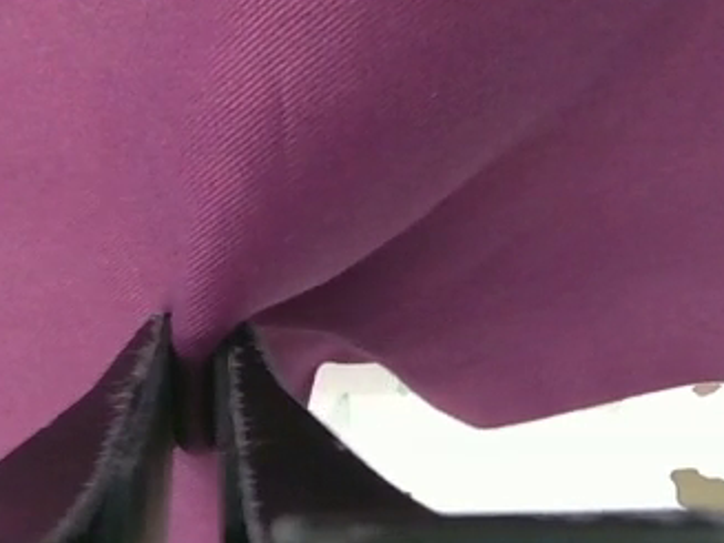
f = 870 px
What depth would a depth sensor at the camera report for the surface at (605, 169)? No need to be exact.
About 154 mm
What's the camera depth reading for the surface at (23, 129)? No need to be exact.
About 163 mm
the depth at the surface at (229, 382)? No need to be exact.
About 114 mm
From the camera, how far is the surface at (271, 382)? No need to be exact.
About 113 mm
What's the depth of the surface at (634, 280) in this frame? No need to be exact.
About 169 mm
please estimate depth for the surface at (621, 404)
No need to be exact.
About 194 mm
